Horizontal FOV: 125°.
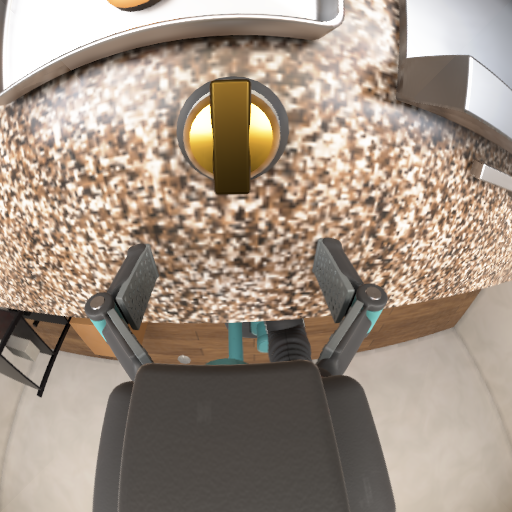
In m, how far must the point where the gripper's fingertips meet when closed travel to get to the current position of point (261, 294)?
0.072

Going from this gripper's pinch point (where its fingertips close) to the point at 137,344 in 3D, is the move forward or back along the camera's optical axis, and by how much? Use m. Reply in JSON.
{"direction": "back", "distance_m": 0.063}

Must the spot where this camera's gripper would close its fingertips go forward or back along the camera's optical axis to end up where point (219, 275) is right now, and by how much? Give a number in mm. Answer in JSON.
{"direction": "forward", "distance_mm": 46}

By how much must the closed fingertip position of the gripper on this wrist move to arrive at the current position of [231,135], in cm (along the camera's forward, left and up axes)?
(-5.2, -0.3, 4.8)

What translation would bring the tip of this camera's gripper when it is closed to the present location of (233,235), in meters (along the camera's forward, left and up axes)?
(0.025, 0.003, 0.014)

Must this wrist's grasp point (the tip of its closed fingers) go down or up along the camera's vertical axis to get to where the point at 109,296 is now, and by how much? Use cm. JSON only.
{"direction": "down", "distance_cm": 1.8}

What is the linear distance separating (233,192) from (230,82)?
4.7 centimetres

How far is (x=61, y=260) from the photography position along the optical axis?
0.160 meters

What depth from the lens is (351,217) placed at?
0.158 meters

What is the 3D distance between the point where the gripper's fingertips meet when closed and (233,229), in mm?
29

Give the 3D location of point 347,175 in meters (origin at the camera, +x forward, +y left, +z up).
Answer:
(0.139, -0.060, 0.052)

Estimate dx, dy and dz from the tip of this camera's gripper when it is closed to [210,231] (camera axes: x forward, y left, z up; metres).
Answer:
(0.021, 0.018, 0.017)

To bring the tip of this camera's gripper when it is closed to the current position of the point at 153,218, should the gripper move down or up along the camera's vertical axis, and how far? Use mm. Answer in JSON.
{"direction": "up", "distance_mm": 26}

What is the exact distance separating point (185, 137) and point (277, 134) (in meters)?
0.039

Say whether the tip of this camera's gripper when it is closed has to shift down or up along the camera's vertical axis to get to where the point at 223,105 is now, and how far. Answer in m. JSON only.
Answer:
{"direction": "up", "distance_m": 0.057}

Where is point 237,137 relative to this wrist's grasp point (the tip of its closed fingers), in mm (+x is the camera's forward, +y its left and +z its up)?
(-52, -5, 47)

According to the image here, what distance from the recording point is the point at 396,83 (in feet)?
0.326

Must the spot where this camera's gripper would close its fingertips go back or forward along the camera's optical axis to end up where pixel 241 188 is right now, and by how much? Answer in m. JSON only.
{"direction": "back", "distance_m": 0.038}

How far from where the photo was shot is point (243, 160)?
0.090 metres

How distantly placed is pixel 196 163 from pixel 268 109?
38 millimetres
